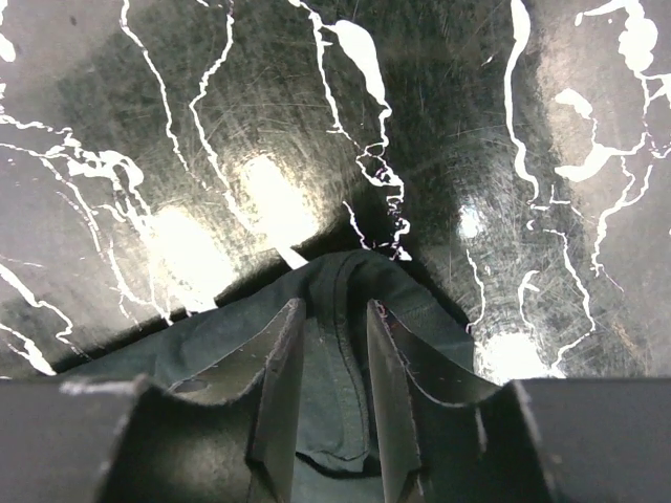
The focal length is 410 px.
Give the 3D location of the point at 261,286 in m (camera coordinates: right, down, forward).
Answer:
(-0.034, 0.013, 0.176)

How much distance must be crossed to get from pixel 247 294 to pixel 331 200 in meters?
0.061

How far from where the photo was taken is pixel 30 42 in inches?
5.43

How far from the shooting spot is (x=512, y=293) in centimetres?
15.8

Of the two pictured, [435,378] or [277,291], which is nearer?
[435,378]

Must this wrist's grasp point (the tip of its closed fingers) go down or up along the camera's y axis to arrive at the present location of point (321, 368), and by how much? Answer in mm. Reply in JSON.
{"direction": "down", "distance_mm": 30}

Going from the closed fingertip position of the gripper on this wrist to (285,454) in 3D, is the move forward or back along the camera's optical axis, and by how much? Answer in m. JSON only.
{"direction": "back", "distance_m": 0.052}

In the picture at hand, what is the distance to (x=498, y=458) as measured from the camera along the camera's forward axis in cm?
3.8

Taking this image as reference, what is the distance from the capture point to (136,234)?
17.4 centimetres

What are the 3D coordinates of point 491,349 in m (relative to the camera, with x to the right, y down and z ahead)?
(0.064, 0.040, 0.173)

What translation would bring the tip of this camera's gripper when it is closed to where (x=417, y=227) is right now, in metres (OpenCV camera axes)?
(0.030, -0.030, 0.001)

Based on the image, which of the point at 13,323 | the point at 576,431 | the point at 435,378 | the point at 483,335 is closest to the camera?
the point at 576,431

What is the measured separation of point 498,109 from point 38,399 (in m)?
0.130

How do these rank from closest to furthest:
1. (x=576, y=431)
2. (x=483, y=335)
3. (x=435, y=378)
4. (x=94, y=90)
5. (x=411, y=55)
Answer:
(x=576, y=431) → (x=435, y=378) → (x=411, y=55) → (x=94, y=90) → (x=483, y=335)

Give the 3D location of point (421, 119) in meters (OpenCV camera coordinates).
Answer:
(0.026, -0.043, 0.130)

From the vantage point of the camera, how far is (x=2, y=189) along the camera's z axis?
0.566 feet

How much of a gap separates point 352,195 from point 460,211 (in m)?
0.038

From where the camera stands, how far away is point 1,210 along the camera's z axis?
17.9 centimetres

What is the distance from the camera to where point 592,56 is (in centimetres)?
11.3

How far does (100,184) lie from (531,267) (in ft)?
0.559

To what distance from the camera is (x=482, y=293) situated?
160mm

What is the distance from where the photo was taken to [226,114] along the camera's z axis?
5.51 inches

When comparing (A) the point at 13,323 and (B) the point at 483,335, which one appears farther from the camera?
(A) the point at 13,323

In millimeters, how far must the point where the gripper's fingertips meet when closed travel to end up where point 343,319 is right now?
16

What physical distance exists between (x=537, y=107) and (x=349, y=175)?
0.062 meters

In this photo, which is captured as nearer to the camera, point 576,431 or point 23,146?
point 576,431

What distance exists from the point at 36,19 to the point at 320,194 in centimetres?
10.9
